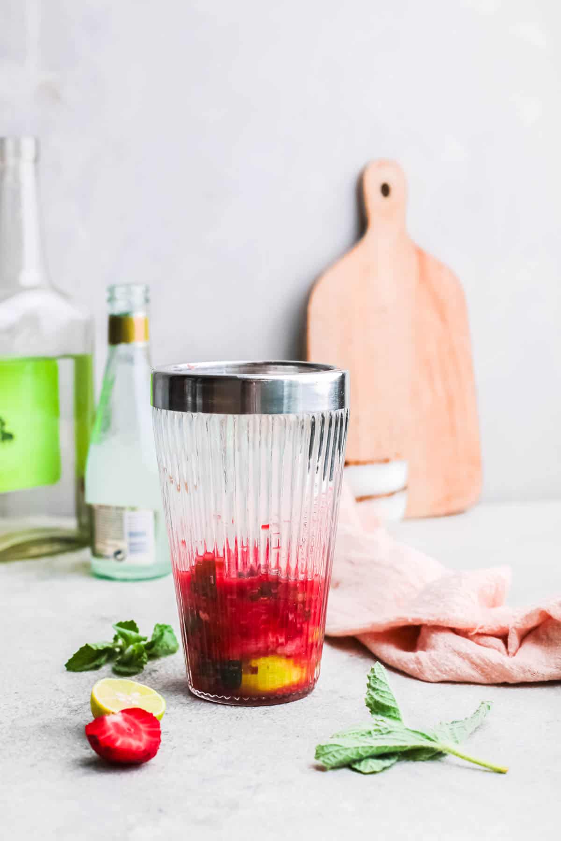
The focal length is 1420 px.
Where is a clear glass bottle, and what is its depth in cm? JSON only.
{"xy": [126, 451], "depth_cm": 95.2}
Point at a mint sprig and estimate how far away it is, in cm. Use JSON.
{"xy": [396, 735], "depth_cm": 65.0}
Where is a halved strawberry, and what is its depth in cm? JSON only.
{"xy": [125, 736], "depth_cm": 63.6}
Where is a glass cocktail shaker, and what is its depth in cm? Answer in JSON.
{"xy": [251, 518], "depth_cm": 70.1}
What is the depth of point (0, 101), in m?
1.055
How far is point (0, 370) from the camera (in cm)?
96.6
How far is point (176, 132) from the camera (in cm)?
111.0
